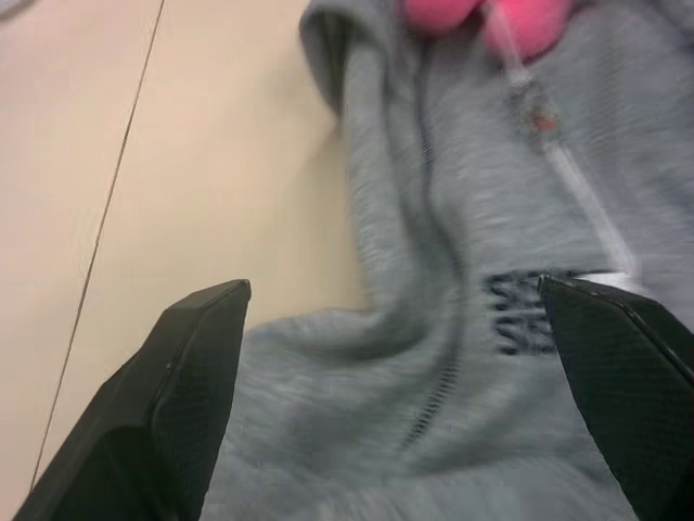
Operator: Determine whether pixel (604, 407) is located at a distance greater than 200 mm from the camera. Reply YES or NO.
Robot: NO.
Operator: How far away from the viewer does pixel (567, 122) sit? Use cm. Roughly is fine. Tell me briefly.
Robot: From where the picture was taken, pixel (567, 122) is about 18 cm away.
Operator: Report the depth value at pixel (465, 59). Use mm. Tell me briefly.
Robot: Pixel (465, 59) lies at roughly 201 mm from the camera.
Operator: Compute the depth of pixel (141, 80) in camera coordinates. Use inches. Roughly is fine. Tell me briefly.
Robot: Seen from the camera, pixel (141, 80) lies at a depth of 11 in.
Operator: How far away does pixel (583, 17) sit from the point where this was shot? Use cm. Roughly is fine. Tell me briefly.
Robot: The estimated depth of pixel (583, 17) from the camera is 19 cm.
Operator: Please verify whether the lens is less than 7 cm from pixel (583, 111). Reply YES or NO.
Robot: NO.
